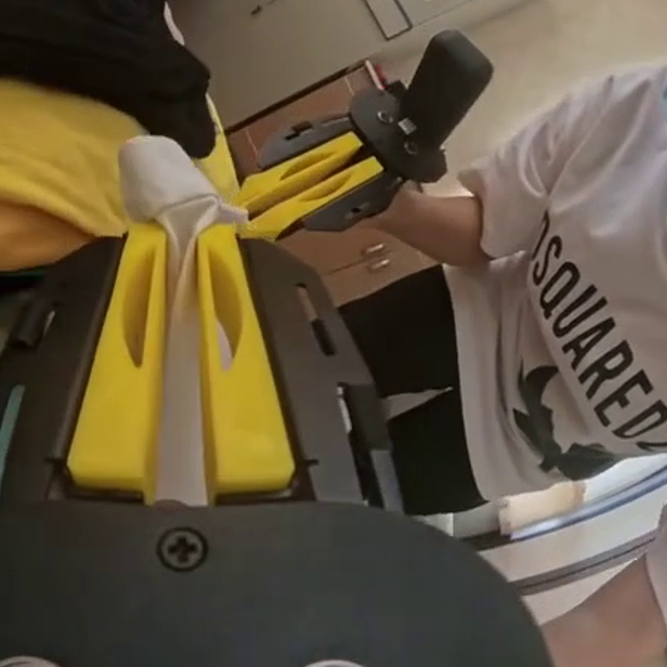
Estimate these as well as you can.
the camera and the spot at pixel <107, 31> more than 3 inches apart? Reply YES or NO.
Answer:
YES
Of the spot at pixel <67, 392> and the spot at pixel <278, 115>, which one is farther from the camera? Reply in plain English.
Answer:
The spot at pixel <278, 115> is deeper.
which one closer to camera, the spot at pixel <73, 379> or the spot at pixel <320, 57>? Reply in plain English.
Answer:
The spot at pixel <73, 379> is closer to the camera.
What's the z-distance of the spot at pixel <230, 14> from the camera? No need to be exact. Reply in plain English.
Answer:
Approximately 79 inches.
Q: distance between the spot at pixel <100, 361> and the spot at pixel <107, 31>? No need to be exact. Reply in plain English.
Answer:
Looks like 10 inches.
